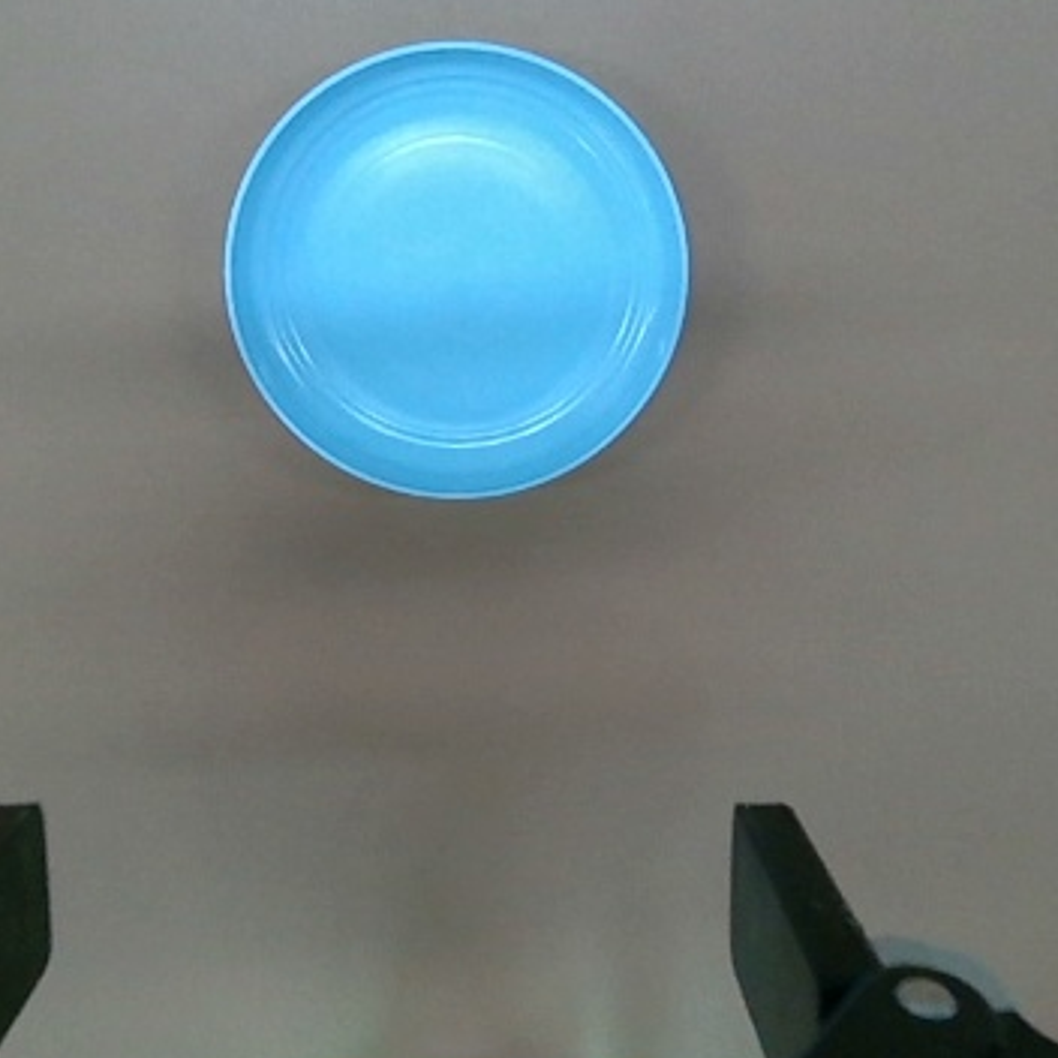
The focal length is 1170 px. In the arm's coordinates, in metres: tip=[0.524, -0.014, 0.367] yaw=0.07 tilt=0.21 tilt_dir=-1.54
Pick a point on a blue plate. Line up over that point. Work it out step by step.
Blue plate: pixel (461, 262)
Going straight down, the gripper lands at: (447, 286)
Offset right in the picture ≈ 0.007 m
Offset up in the picture ≈ 0.010 m
Picture right, in the arm's axes = (cos(yaw), sin(yaw)) = (cos(0.07), sin(0.07)) = (0.998, 0.070)
Picture up, in the arm's axes = (-sin(yaw), cos(yaw)) = (-0.070, 0.998)
Move = offset right × picture right + offset up × picture up = 0.007 × (0.998, 0.070) + 0.010 × (-0.070, 0.998) = (0.006, 0.010) m
New position = tip + move = (0.524, -0.014) + (0.006, 0.010) = (0.530, -0.004) m
Length of the move = √(0.006² + 0.010²) = 0.012 m
Already lined up (within 0.02 m)? 0.012 < 0.02, so yes
